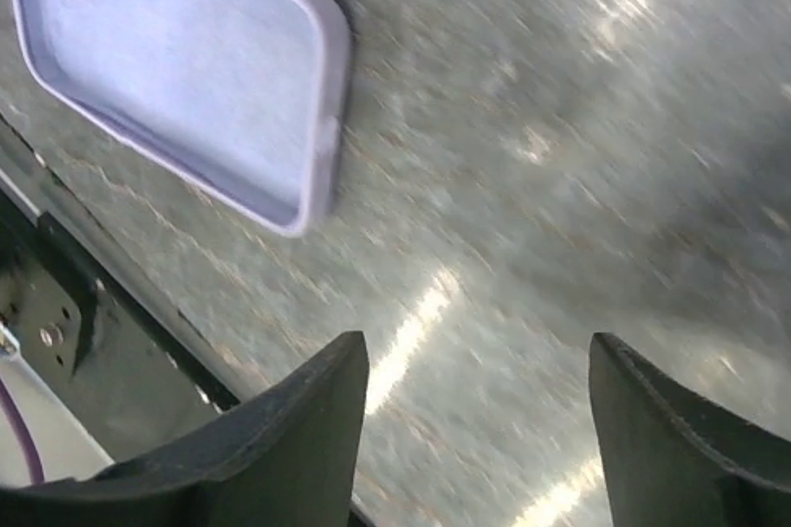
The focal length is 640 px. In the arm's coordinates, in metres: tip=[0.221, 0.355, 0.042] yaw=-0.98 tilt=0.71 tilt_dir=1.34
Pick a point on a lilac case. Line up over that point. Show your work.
Lilac case: pixel (200, 54)
Spot straight below the gripper: (537, 298)
Gap right in the picture ≈ -0.121 m
Gap up in the picture ≈ 0.062 m
Picture right, in the arm's axes = (cos(yaw), sin(yaw)) = (cos(-0.98), sin(-0.98)) = (0.557, -0.830)
Picture up, in the arm's axes = (-sin(yaw), cos(yaw)) = (0.830, 0.557)
Move = gap right × picture right + gap up × picture up = -0.121 × (0.557, -0.830) + 0.062 × (0.830, 0.557) = (-0.016, 0.135) m
New position = tip + move = (0.221, 0.355) + (-0.016, 0.135) = (0.205, 0.490) m
Length of the move = √((-0.016)² + 0.135²) = 0.136 m
Lined up to begin with (within 0.02 m)? 0.136 ≥ 0.02, so no
